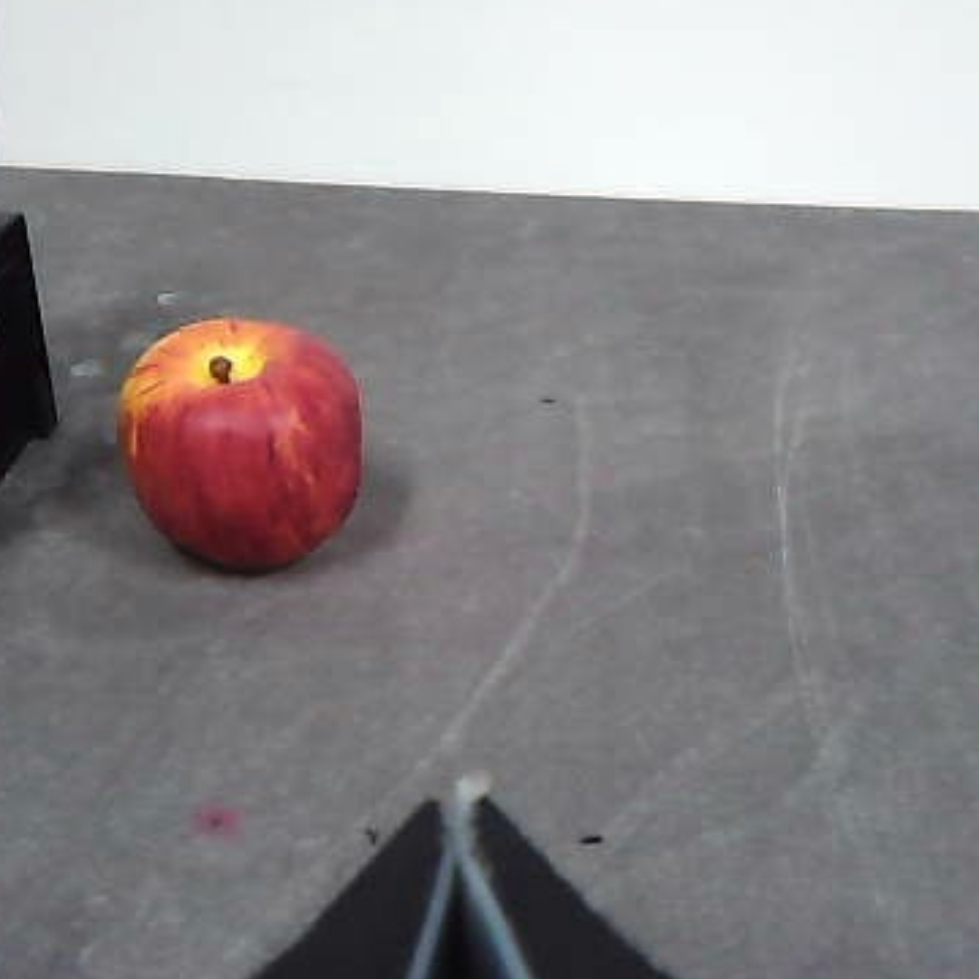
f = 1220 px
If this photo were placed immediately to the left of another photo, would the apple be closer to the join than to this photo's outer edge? no
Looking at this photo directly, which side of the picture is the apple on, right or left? left
